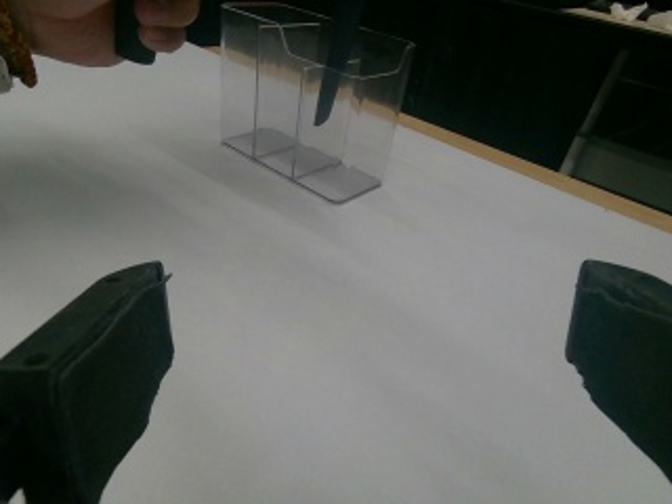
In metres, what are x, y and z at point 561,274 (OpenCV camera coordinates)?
(0.142, 0.014, 0.290)

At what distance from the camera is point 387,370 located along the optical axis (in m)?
0.201

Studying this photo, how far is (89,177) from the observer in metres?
0.291

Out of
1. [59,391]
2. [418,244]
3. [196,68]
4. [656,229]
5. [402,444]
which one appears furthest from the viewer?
[196,68]

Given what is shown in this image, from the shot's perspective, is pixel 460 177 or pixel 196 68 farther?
pixel 196 68

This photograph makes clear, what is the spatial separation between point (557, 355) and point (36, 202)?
296mm

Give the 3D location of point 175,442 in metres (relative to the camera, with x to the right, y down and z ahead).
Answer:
(-0.056, 0.067, 0.158)

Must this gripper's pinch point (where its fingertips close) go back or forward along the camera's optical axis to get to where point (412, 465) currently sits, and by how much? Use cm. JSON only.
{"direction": "forward", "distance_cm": 5.4}

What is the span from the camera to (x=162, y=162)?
323 mm

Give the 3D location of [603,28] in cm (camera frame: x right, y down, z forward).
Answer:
(56.5, -47.3, 96.9)

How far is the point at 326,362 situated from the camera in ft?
0.653

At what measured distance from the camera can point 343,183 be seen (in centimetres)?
31.3

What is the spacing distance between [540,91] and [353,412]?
5.450 ft

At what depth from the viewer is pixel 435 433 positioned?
179 millimetres

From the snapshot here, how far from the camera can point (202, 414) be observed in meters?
0.168

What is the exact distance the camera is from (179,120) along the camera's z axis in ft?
1.280

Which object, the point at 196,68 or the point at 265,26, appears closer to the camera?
the point at 265,26

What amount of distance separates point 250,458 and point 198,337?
0.203ft

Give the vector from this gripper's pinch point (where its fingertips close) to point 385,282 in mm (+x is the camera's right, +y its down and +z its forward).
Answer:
(21, 10, 140)

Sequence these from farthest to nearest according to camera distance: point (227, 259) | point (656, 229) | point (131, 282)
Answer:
point (656, 229)
point (227, 259)
point (131, 282)

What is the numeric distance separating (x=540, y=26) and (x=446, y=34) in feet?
2.130

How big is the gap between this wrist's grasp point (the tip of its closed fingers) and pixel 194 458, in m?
0.094

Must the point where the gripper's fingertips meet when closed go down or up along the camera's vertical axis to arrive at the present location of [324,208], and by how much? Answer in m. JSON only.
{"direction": "up", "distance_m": 0.035}

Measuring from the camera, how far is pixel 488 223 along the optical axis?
32.8 centimetres

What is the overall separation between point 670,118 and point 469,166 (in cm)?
143.4

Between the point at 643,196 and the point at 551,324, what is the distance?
5.196 feet

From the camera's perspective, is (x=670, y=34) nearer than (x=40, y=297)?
No
